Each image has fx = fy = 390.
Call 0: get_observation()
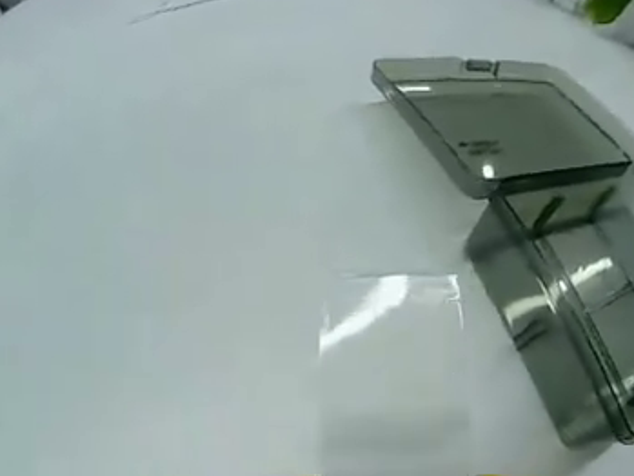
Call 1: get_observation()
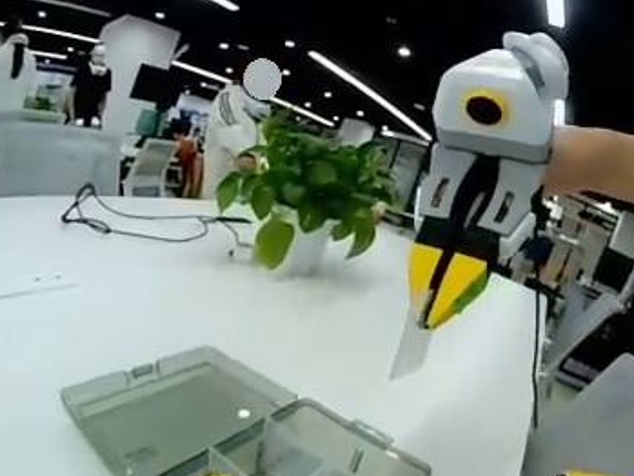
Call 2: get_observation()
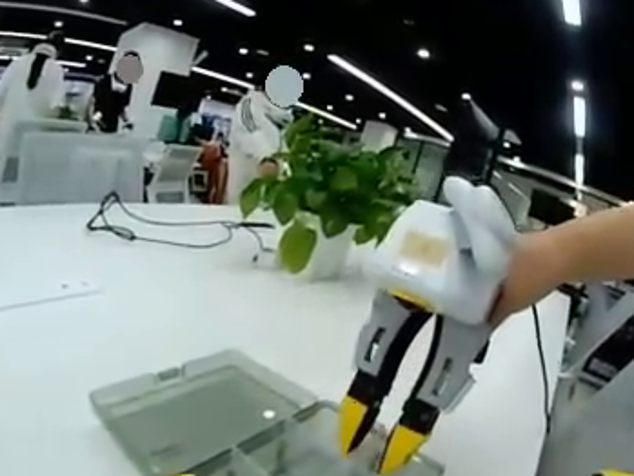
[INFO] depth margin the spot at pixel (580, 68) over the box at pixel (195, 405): 276.7 cm
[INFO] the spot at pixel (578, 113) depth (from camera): 377.4 cm
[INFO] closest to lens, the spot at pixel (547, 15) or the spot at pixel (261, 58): The spot at pixel (547, 15)
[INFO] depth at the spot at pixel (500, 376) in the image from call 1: 52.4 cm
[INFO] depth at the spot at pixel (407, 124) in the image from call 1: 567.4 cm
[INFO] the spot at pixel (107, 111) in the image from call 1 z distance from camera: 447.1 cm
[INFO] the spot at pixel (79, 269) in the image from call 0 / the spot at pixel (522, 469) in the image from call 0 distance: 23.2 cm
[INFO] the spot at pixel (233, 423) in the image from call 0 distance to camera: 13.4 cm
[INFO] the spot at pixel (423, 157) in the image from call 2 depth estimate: 539.0 cm
